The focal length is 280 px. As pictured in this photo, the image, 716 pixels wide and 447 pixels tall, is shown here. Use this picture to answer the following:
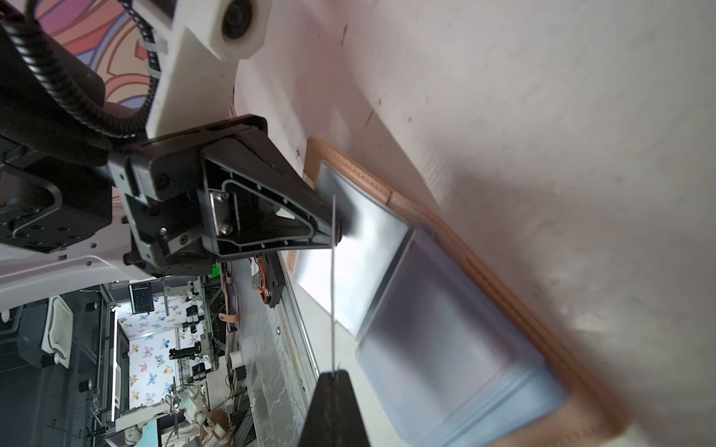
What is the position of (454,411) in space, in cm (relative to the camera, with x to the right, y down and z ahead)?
(3.9, 7.2, 11.6)

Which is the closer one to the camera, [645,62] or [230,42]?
[645,62]

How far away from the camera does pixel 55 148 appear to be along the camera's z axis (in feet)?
0.463

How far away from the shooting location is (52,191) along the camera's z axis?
0.171 m

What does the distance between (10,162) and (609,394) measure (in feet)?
0.947

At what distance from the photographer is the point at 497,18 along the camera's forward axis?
9.2 cm

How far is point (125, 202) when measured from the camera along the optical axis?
0.424 ft

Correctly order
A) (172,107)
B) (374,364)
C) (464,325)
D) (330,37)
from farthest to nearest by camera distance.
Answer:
(330,37), (374,364), (172,107), (464,325)

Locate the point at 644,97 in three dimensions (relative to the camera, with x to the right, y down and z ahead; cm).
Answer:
(6.4, -2.7, 6.9)

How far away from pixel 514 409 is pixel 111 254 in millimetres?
367

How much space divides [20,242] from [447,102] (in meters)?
0.292

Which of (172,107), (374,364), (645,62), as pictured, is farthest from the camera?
(374,364)

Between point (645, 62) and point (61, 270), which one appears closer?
point (645, 62)

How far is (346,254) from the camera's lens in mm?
161

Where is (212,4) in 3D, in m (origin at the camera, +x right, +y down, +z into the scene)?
(-0.058, -0.082, 0.107)

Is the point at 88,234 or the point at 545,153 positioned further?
the point at 88,234

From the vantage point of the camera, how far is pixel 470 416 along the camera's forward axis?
11.0 centimetres

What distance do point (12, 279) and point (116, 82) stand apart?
34.7 cm

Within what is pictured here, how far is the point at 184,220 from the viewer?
16.0 centimetres

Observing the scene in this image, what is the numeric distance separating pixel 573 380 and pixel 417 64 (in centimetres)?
11.9

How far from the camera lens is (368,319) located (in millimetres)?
159

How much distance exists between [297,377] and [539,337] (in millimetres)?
288

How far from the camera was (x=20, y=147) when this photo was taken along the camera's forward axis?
146 millimetres
